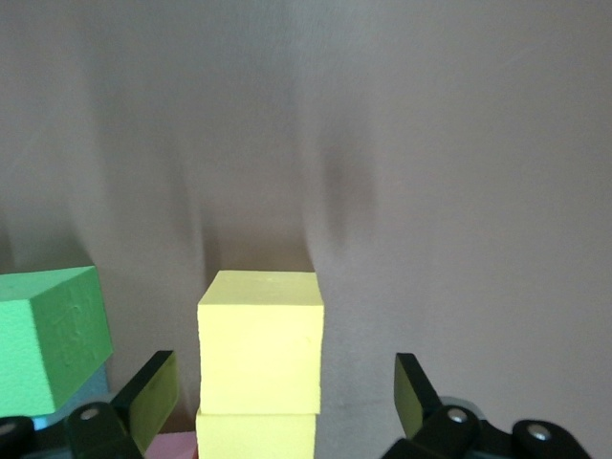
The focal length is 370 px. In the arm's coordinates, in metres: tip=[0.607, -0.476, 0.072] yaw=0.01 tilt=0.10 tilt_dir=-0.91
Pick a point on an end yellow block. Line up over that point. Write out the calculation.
End yellow block: pixel (260, 353)
Going straight down, the gripper lands at: (285, 372)
Gap right in the picture ≈ -0.011 m
Gap up in the picture ≈ 0.010 m
Picture right, in the arm's axes = (cos(yaw), sin(yaw)) = (cos(0.01), sin(0.01)) = (1.000, 0.010)
Picture up, in the arm's axes = (-sin(yaw), cos(yaw)) = (-0.010, 1.000)
Move = gap right × picture right + gap up × picture up = -0.011 × (1.000, 0.010) + 0.010 × (-0.010, 1.000) = (-0.011, 0.010) m
Goal = tip + move = (0.607, -0.476) + (-0.011, 0.010) = (0.596, -0.466) m
Distance to move = √((-0.011)² + 0.010²) = 0.015 m
Already lined up (within 0.02 m)? 0.015 < 0.02, so yes
